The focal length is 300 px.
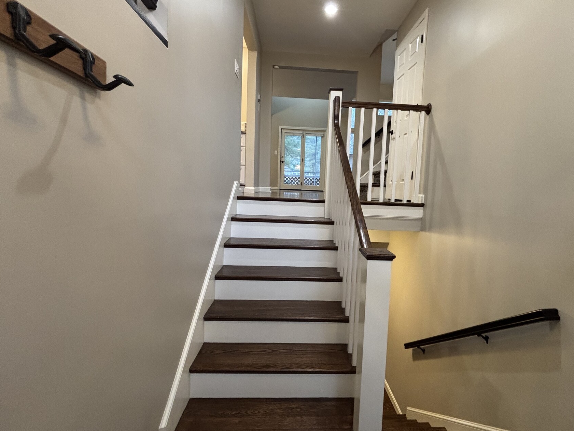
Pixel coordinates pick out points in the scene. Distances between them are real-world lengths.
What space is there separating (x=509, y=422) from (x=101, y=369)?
201cm

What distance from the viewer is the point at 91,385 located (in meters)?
0.87

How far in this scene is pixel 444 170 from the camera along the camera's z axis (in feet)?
8.08

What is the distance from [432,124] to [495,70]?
0.92 metres

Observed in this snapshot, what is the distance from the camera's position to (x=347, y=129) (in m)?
2.82

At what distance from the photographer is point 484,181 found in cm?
190

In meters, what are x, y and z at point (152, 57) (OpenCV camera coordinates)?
(-0.48, -0.57, 1.10)

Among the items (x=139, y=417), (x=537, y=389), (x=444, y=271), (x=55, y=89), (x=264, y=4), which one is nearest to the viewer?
(x=55, y=89)

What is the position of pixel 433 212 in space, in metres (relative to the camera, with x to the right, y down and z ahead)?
(1.36, -0.04, 2.66)

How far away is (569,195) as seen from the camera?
1.25m

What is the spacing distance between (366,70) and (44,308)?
17.8ft

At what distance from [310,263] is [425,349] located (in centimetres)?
141

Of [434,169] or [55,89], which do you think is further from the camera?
[434,169]

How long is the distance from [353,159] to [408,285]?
1538 mm

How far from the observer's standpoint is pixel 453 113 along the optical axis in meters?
2.33

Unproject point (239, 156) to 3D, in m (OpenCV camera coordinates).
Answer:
(-0.46, -0.59, 3.00)

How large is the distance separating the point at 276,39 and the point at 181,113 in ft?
12.5

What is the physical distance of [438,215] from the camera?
101 inches

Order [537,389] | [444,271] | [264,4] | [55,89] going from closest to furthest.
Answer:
1. [55,89]
2. [537,389]
3. [444,271]
4. [264,4]

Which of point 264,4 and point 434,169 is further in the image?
point 264,4

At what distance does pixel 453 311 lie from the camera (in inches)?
89.2

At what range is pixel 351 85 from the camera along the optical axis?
24.1 ft

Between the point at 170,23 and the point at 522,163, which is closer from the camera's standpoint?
the point at 170,23
